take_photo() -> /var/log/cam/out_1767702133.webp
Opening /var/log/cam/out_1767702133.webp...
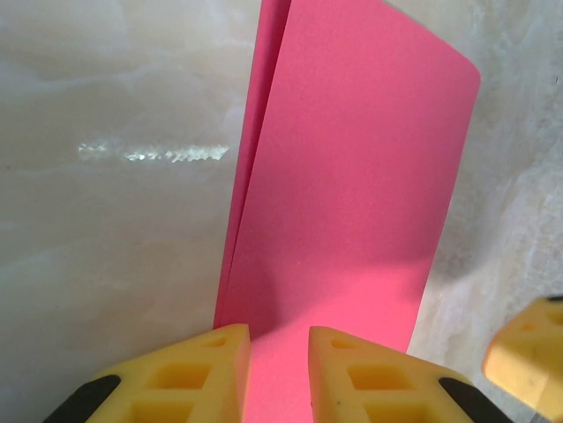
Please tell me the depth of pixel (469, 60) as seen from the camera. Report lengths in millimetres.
approx. 142 millimetres

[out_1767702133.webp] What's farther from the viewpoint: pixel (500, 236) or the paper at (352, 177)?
pixel (500, 236)

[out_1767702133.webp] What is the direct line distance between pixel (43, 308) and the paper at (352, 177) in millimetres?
approx. 86 millimetres

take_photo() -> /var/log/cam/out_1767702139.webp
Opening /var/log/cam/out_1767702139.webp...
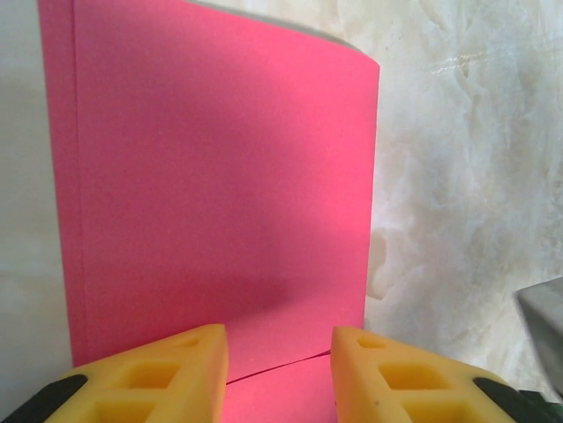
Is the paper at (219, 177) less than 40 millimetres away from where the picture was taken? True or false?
false

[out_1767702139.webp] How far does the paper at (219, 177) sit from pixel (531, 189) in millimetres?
approx. 247 millimetres

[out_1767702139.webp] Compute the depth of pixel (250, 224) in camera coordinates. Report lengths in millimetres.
approx. 94 millimetres

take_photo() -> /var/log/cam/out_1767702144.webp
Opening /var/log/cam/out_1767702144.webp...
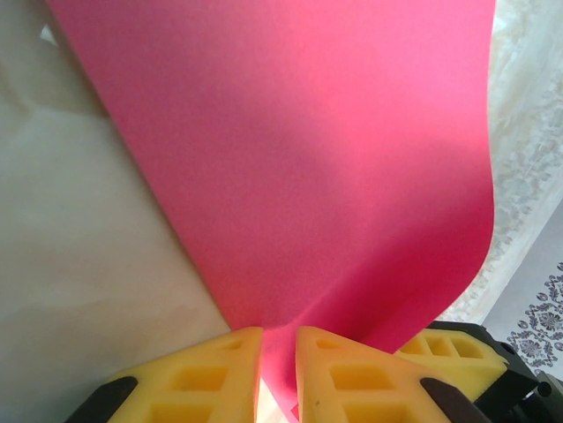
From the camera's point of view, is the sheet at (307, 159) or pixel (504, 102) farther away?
pixel (504, 102)

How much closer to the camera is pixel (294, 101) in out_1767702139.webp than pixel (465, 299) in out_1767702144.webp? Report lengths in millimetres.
215 millimetres

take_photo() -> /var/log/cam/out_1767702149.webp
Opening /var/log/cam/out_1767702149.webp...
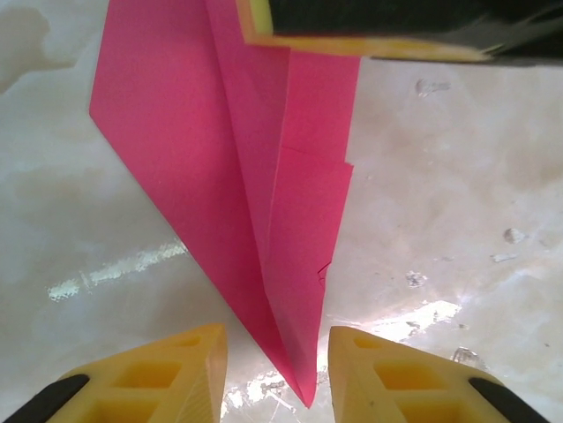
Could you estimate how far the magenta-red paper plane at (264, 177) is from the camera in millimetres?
approx. 132 millimetres

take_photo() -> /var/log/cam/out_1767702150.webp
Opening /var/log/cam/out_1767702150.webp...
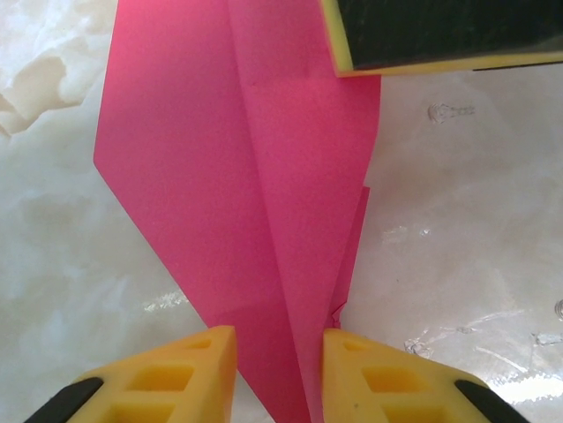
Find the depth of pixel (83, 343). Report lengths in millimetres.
approx. 130 millimetres

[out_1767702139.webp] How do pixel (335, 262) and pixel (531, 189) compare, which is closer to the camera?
pixel (335, 262)

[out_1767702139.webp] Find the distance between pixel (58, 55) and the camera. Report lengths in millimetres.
approx. 63 millimetres

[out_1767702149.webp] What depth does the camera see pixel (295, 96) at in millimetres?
approx. 135 millimetres

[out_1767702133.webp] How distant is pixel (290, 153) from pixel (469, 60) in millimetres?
approx. 102 millimetres

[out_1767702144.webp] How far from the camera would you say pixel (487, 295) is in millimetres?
approx. 412 millimetres

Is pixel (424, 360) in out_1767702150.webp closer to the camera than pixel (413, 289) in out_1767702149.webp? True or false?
true

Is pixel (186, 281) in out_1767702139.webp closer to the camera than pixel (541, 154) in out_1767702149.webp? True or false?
true

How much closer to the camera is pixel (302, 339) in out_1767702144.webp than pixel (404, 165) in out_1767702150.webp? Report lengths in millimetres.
37 millimetres

